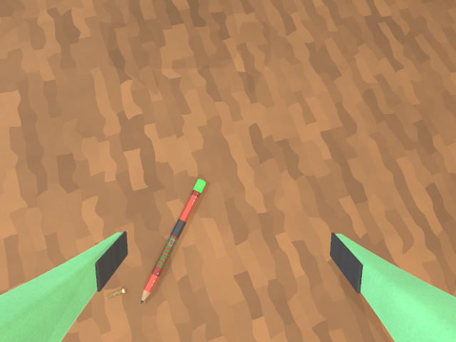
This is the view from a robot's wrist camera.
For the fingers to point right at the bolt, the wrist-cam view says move down.
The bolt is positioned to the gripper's left.
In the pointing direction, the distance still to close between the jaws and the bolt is 5.9 inches.
